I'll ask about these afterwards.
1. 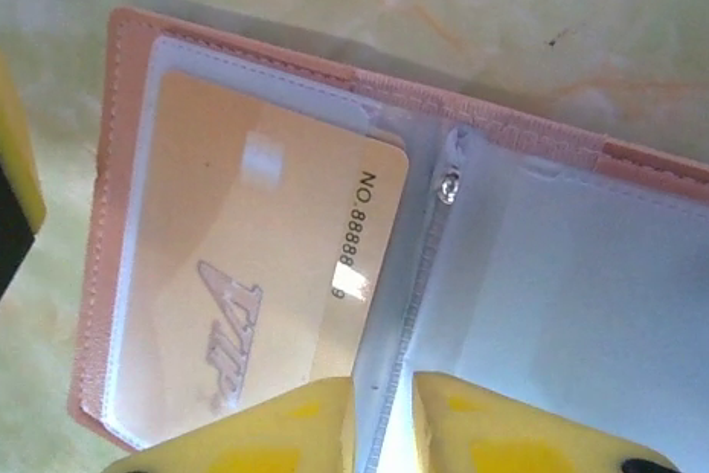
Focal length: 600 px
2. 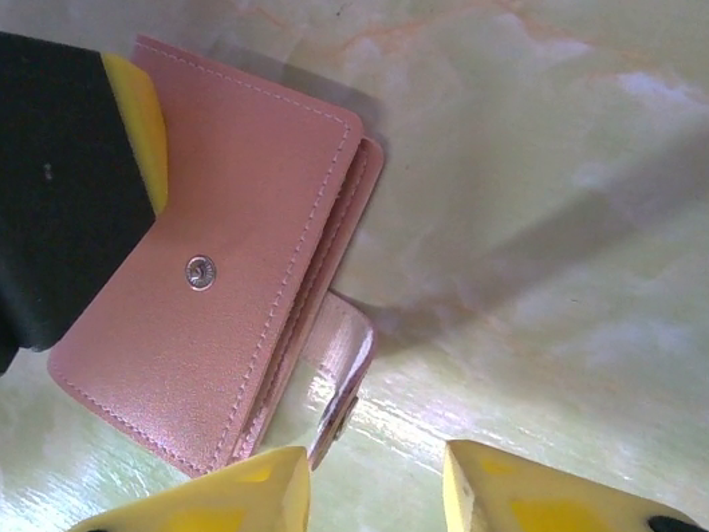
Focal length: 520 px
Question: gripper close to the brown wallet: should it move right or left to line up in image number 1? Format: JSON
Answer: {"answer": "right"}

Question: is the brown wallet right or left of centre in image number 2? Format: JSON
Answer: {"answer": "left"}

